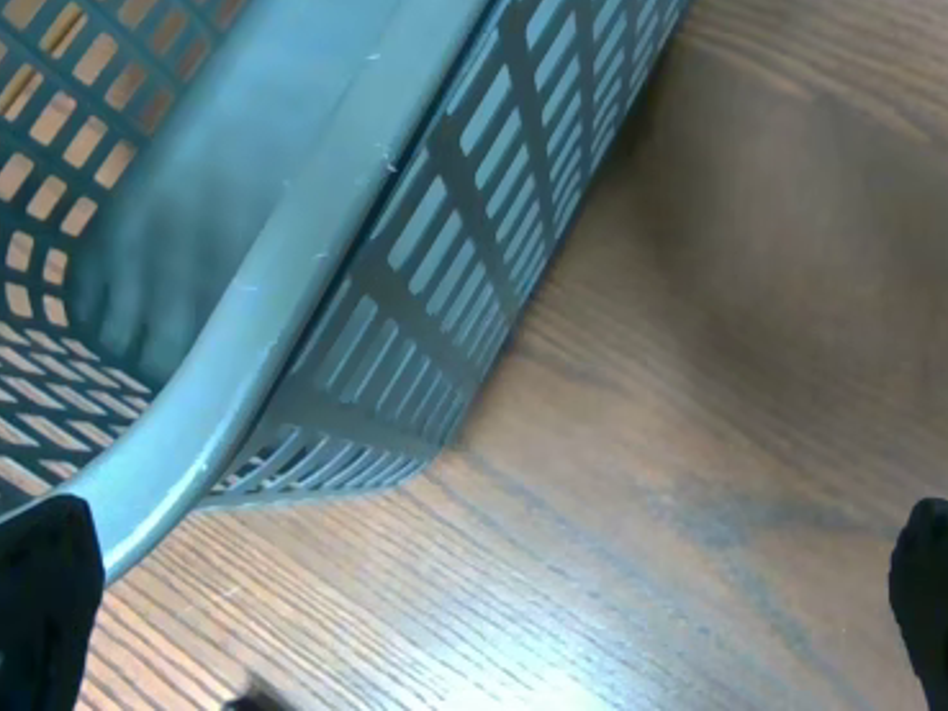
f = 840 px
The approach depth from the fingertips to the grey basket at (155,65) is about 37.0 cm.
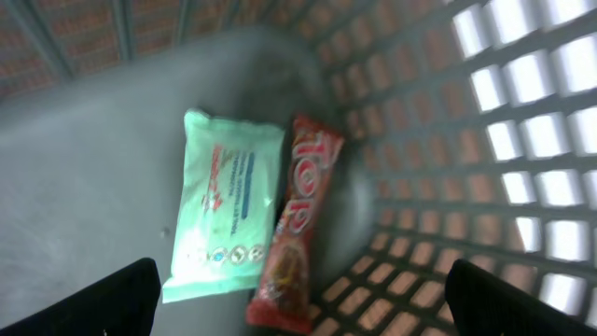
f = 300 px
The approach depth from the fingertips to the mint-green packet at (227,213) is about 11.2 cm.
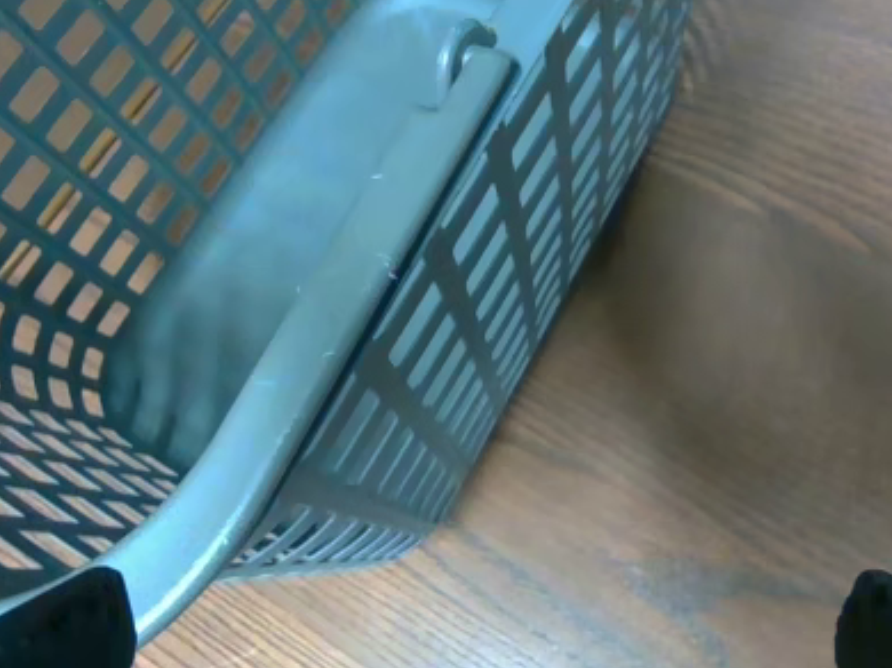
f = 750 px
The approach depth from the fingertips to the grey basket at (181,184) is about 37.0 cm.
